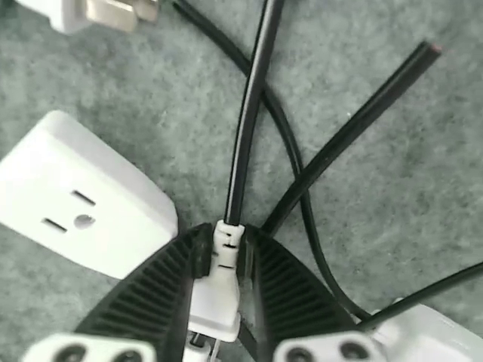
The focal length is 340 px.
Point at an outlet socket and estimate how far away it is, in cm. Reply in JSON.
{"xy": [75, 203], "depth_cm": 10.4}
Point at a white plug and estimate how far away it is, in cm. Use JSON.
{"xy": [216, 297], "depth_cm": 12.5}
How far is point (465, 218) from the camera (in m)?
0.129
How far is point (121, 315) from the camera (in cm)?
8.4
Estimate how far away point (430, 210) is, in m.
0.128
